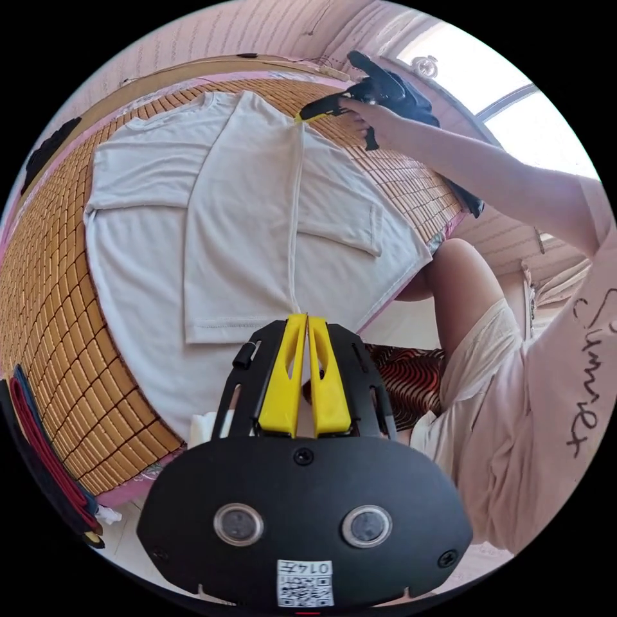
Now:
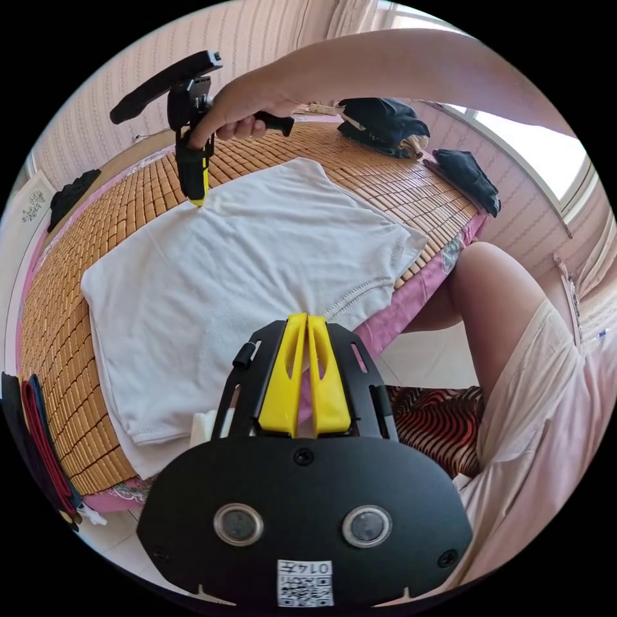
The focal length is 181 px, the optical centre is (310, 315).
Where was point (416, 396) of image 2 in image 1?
[390, 352]
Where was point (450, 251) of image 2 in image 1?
[433, 242]
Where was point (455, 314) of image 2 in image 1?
[427, 291]
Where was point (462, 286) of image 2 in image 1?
[437, 272]
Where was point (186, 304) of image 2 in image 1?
[232, 263]
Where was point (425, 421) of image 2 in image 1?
[399, 371]
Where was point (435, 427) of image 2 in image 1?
[407, 376]
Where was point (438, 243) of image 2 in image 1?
[427, 235]
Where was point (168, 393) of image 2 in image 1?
[222, 351]
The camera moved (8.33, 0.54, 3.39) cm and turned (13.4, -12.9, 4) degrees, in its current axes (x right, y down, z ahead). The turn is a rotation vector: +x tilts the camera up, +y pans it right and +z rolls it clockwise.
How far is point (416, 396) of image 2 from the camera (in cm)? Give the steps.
Match in image 1: (390, 352)
Lens distortion: too large to triangulate
Depth ≈ 29.4 cm
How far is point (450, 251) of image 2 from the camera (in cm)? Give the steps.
Match in image 1: (433, 242)
Lens distortion: too large to triangulate
Depth ≈ 26.6 cm
